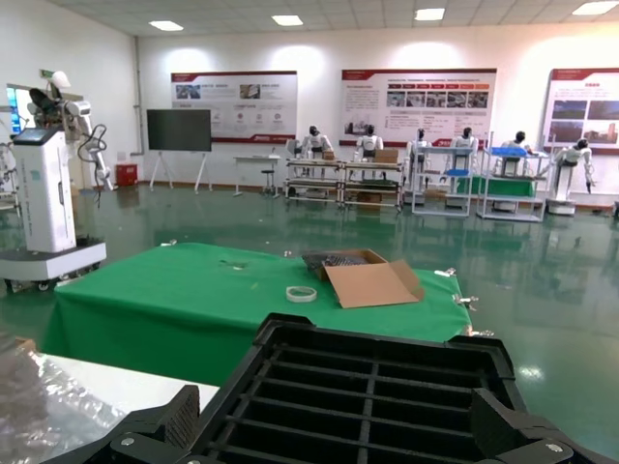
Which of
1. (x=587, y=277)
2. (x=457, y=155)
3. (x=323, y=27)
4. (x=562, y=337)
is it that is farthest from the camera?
(x=323, y=27)

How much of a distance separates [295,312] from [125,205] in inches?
244.62

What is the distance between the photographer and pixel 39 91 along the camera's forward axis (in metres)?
2.888

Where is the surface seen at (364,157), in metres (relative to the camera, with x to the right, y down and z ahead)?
(0.908, -1.338, 6.551)

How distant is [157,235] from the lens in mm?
4655

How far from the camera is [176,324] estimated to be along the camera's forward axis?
1017 millimetres

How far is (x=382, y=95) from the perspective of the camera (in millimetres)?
6716

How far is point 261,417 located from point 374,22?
7.216 meters

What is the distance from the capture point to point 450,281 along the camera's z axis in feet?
4.277

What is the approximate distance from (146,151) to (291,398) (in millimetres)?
8817

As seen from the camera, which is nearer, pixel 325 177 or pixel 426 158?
pixel 426 158

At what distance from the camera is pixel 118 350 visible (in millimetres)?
1079

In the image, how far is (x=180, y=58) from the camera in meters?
7.662

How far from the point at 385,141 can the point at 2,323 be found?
19.610 ft

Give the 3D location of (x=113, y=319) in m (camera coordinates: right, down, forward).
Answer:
(-0.562, 0.241, 1.069)

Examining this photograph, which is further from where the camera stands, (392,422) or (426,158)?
(426,158)

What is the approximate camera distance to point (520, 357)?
225.1 centimetres

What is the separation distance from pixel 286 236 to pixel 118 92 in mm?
5790

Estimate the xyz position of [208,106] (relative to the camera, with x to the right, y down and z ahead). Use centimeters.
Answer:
(-207.5, -257.3, 760.7)

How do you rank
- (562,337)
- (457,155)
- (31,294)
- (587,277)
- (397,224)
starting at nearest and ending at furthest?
(562,337), (31,294), (587,277), (397,224), (457,155)

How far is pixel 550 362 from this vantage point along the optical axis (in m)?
2.207

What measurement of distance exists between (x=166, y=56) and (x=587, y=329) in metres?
8.310

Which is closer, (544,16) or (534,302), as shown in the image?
(534,302)
